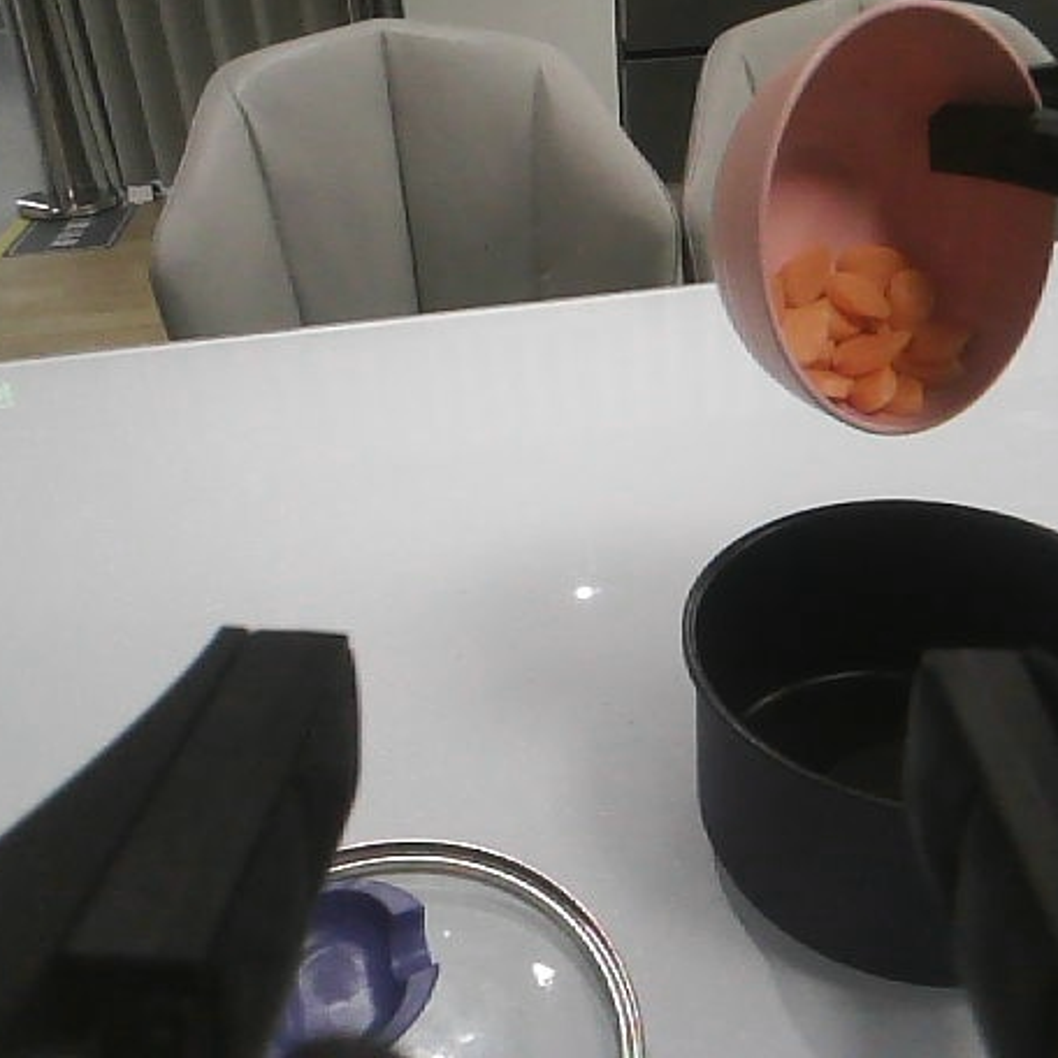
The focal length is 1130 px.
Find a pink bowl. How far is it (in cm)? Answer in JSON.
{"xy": [827, 165], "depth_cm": 39.1}
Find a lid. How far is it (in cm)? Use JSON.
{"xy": [511, 966], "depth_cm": 38.5}
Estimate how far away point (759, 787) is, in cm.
35.7
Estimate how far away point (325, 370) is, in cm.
81.3
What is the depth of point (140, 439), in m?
0.725
